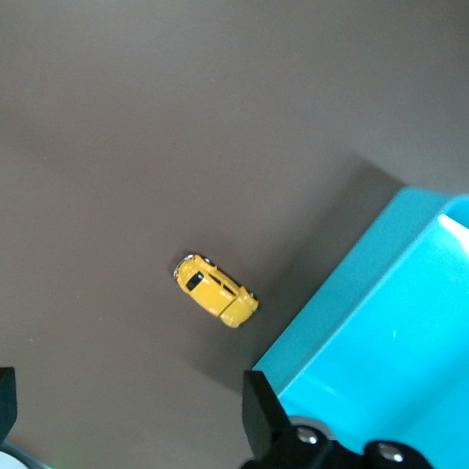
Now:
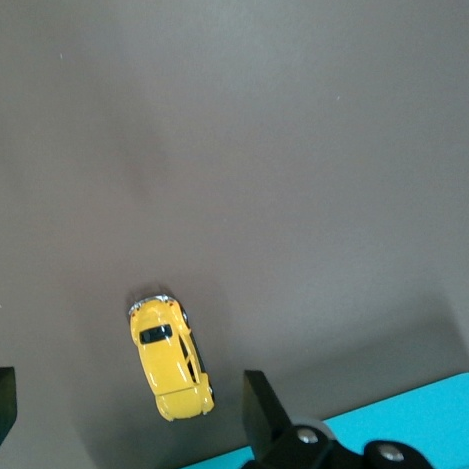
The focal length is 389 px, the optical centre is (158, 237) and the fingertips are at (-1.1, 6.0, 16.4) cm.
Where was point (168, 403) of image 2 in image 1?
[229, 317]
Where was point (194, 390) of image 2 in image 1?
[238, 300]
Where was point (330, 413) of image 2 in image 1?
[334, 263]
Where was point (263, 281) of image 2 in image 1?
[241, 211]
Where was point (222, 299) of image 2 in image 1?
[223, 237]
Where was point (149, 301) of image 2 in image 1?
[181, 264]
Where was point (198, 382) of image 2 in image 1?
[238, 294]
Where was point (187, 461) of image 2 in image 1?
[268, 344]
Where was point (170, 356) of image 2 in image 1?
[211, 289]
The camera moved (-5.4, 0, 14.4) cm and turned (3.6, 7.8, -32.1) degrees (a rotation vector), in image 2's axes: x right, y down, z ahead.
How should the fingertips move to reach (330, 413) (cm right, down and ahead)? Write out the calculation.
Same point in image 1: (334, 263)
Lens distortion: small
With the camera's turn undone = (334, 263) rotated by (-3.6, -7.8, 32.1) degrees = (233, 358)
Shift in x = 233 - 330 = -97 px
Pixels from centre = 233 - 158 = 75 px
Depth = (focal length · move right - pixels from centre · move ahead) / shift = (389 · (-5.4) - 75 · 14.4) / (-97) = (-2100.6 - 1080) / (-97) = -3180.6 / (-97) = 32.8 cm
Right of the camera ≈ 14.7 cm
Down from the camera ≈ 15.0 cm
Offset = (right, down, depth) - fingertips = (14.7, 15.0, 32.8) - (-1.1, 6.0, 16.4) = (15.8, 9.0, 16.4) cm
Would the fingertips close on that exact spot? no
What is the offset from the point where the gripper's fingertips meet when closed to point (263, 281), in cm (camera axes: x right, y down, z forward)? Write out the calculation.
Same point in image 1: (241, 211)
Lens distortion: small
With the camera's turn undone = (241, 211) rotated by (-3.6, -7.8, 32.1) degrees = (184, 267)
Shift in x = 184 - 263 = -79 px
Pixels from centre = 184 - 158 = 26 px
Depth = (focal length · move right - pixels from centre · move ahead) / shift = (389 · (-5.4) - 26 · 14.4) / (-79) = (-2100.6 - 374.4) / (-79) = -2475 / (-79) = 31.3 cm
Right of the camera = (x - centre x) · depth / focal length = (263 - 158) · 31.3 / 389 = 8.4 cm
Down from the camera = (y - centre y) · depth / focal length = (281 - 237) · 31.3 / 389 = 3.5 cm
Offset = (right, down, depth) - fingertips = (8.4, 3.5, 31.3) - (-1.1, 6.0, 16.4) = (9.5, -2.5, 14.9) cm
Would the fingertips close on that exact spot? no
